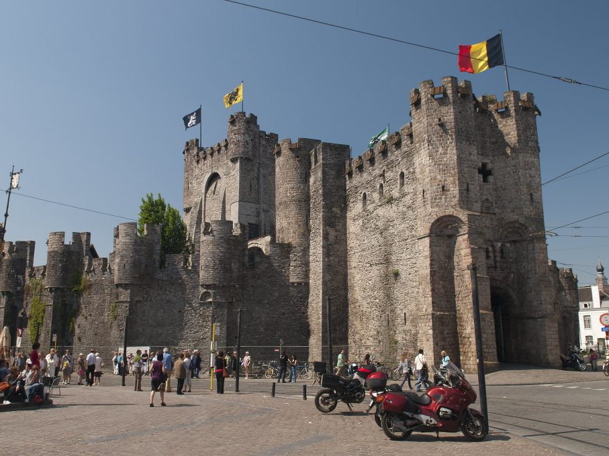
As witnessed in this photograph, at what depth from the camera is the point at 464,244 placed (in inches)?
985

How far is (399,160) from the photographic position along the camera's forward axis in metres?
30.0

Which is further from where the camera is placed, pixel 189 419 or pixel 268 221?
pixel 268 221

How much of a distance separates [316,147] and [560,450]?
96.9ft

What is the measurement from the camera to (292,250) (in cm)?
3596

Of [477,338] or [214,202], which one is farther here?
[214,202]

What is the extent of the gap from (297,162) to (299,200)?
2.72 metres

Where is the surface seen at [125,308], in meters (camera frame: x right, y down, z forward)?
(-10.50, 4.74, 33.65)

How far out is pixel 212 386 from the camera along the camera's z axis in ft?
72.5

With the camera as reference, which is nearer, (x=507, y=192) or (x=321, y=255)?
(x=507, y=192)

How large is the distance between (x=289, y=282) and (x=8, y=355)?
16.4 m

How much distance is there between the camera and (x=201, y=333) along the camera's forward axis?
3336cm

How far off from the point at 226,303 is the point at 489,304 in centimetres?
1529

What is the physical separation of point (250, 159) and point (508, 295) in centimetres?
2469

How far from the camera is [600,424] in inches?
454

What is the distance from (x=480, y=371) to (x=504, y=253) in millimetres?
17141

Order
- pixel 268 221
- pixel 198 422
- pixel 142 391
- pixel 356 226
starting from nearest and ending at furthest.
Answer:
1. pixel 198 422
2. pixel 142 391
3. pixel 356 226
4. pixel 268 221

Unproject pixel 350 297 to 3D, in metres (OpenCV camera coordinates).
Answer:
(2.66, 4.05, 33.75)

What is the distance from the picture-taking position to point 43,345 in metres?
37.2

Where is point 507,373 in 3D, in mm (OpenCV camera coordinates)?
(8192, 5901, 23522)

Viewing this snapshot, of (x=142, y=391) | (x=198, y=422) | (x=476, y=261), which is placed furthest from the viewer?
(x=476, y=261)

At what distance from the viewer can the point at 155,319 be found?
33.8 m

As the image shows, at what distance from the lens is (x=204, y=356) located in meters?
32.9
